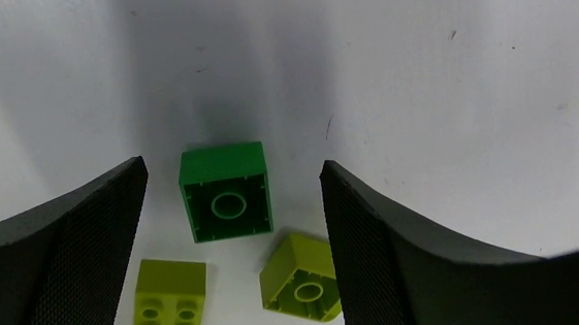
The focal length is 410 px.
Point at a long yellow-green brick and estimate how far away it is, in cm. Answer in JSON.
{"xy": [168, 313], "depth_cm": 18.3}
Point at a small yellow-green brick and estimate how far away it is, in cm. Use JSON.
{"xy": [302, 286], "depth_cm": 18.5}
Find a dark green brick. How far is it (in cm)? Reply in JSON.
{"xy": [225, 202], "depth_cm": 15.3}
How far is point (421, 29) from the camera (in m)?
0.144
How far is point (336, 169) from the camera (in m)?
0.133
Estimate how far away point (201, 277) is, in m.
0.188
